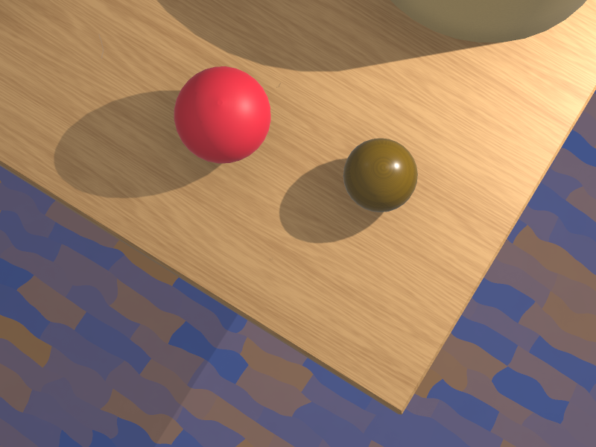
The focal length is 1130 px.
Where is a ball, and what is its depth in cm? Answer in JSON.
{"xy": [222, 115], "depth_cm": 74.6}
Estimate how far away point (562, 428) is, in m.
1.563
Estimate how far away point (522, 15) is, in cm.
76.3
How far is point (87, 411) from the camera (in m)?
1.558
